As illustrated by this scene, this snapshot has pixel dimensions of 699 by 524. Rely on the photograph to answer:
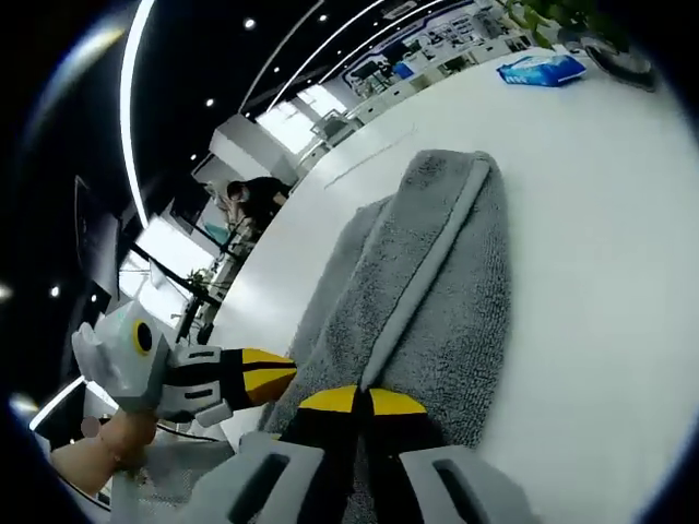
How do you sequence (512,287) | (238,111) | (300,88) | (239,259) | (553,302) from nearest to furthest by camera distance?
(553,302), (512,287), (239,259), (238,111), (300,88)

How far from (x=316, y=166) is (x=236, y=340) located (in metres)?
0.969

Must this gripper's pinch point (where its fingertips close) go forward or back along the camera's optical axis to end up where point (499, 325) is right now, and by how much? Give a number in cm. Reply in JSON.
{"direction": "back", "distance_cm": 3.5}

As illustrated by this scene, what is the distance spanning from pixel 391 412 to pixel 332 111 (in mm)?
2957

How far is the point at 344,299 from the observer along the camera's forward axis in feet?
0.499

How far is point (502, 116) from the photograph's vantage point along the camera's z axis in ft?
0.663

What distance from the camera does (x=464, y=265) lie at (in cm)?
11.8

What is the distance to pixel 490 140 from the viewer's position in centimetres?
19.4

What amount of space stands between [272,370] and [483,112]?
0.421 m

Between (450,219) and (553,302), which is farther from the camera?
(450,219)

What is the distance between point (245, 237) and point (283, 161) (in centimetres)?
87.4

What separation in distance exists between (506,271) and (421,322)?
54 millimetres

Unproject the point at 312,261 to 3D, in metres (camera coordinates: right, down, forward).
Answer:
(-0.065, -0.024, 0.325)

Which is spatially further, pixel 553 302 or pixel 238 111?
pixel 238 111

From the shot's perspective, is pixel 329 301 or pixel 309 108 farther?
pixel 309 108

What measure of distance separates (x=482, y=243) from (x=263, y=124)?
587.5cm

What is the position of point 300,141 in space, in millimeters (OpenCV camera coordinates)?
(-1398, -3322, 4740)

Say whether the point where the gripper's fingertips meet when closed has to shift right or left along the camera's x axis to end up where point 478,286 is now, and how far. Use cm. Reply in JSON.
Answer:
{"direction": "right", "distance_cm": 5.0}

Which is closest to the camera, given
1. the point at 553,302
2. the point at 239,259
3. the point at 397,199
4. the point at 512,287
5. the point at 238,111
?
the point at 553,302

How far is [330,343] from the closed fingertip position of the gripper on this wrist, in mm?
35

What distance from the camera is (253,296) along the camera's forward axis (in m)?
0.459

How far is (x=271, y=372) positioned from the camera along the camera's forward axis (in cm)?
16.7

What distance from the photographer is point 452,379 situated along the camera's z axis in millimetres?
92

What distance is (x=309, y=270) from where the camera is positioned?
0.314 meters

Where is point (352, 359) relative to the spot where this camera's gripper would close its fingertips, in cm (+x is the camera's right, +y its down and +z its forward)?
(-1.5, -0.9, -0.2)

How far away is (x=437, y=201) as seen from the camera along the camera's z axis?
150 mm

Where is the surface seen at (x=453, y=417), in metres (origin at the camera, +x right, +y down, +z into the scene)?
(0.042, 0.062, 0.083)
